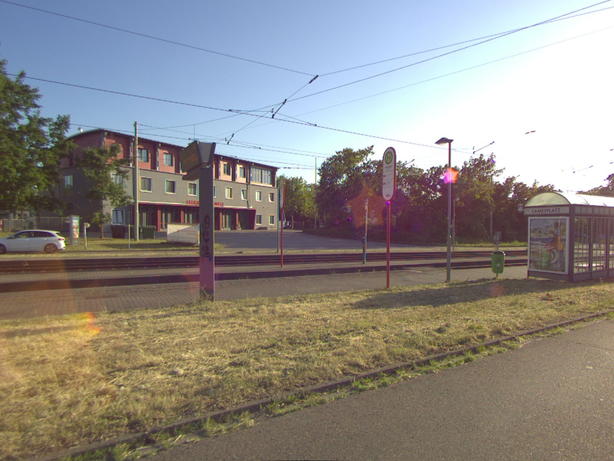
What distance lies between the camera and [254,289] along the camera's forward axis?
32.1ft

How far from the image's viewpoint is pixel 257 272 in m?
14.2

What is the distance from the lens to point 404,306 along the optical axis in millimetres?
7443

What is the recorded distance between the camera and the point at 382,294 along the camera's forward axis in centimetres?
890

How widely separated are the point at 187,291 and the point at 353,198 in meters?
48.8

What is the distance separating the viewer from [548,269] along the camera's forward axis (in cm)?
1305

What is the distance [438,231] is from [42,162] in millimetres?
48907

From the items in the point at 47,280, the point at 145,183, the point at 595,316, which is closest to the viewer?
the point at 595,316

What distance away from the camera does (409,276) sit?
1274cm

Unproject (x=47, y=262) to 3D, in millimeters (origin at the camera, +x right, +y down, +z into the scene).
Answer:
(-11562, 1384, 16737)

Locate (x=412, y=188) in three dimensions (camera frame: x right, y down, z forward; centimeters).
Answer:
(1845, -706, 6628)

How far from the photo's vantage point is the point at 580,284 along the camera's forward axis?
36.4 ft

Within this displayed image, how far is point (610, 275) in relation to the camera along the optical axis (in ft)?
43.7

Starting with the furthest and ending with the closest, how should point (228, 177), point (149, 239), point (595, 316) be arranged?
point (228, 177), point (149, 239), point (595, 316)

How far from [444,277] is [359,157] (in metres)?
58.0

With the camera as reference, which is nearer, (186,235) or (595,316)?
(595,316)

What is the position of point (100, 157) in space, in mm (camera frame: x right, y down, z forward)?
(-18379, -6242, 33579)

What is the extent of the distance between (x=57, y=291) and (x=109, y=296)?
7.65ft

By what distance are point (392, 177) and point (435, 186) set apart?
53317 mm

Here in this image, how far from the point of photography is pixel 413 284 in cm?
1048

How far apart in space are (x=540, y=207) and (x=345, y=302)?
371 inches

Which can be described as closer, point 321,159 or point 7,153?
point 7,153

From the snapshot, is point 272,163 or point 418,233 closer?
point 418,233
